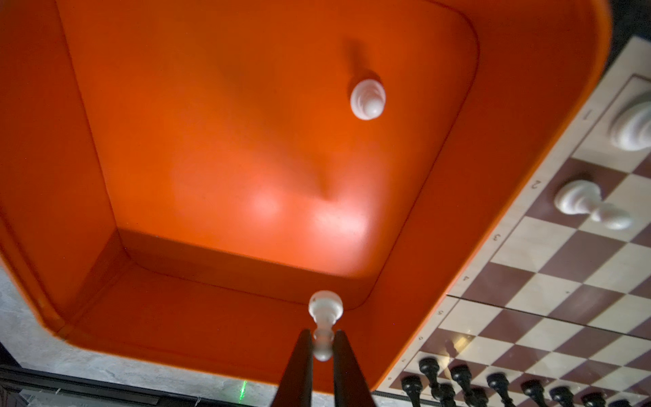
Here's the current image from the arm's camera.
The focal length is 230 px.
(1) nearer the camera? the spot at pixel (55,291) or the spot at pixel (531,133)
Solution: the spot at pixel (531,133)
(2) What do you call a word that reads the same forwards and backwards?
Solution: A word that reads the same in both directions is called a palindrome.
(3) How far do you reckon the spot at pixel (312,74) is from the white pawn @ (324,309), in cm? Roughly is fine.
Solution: approx. 10 centimetres
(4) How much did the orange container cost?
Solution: The photo can't show what the orange container cost.
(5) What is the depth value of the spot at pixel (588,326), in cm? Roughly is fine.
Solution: approx. 16 centimetres
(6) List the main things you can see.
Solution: Orange container, chessboard, white and black chess pieces, dark gripper fingers
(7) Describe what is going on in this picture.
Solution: A dark gripper is holding a white chess piece over an orange container, and another white piece is already inside it. A brown and white chessboard lies to the right, with white pieces on it and a group of black pieces near the bottom.
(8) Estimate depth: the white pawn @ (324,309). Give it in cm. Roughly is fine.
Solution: approx. 10 centimetres
